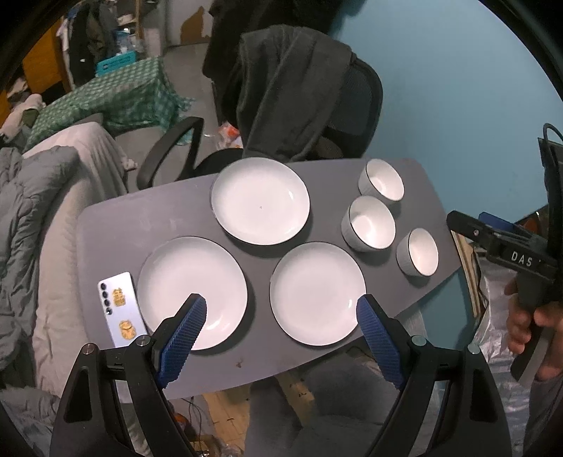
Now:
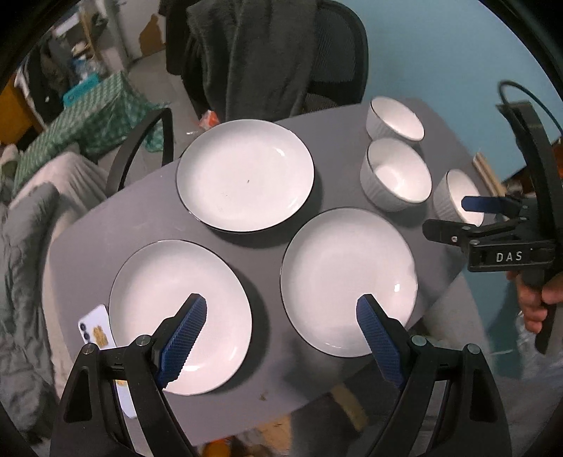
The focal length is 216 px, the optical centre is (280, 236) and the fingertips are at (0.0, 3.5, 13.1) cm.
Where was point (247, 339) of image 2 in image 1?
[240, 318]
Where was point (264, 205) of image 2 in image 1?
[268, 227]
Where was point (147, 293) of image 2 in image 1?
[171, 273]
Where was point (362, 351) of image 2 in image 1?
[319, 343]
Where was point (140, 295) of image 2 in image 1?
[165, 273]
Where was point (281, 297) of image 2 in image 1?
[268, 295]
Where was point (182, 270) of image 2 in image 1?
[202, 261]
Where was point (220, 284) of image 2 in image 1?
[229, 276]
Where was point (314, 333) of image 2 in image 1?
[288, 325]
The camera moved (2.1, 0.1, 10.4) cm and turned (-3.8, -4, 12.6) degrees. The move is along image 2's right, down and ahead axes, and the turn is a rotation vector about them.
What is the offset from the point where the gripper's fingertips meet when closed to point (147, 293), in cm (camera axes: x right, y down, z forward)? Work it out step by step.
Match in image 1: (171, 273)
Lens distortion: too large to triangulate
Estimated depth ≈ 20.7 cm
Right of the camera ≈ -15.2 cm
Down from the camera ≈ 6.5 cm
Offset = (right, down, depth) − fingertips = (-15.2, 6.5, 20.7) − (0.0, 3.5, 13.1) = (-15.2, 3.0, 7.6) cm
Would the fingertips close on that exact spot? no
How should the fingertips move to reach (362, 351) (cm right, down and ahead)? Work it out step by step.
Match in image 1: (319, 343)
Lens distortion: too large to triangulate
Estimated depth ≈ 20.1 cm
Right of the camera ≈ 9.1 cm
Down from the camera ≈ 12.6 cm
Offset = (right, down, depth) − fingertips = (9.1, 12.6, 20.1) − (0.0, 3.5, 13.1) = (9.1, 9.1, 7.0) cm
Would the fingertips close on that exact spot? no
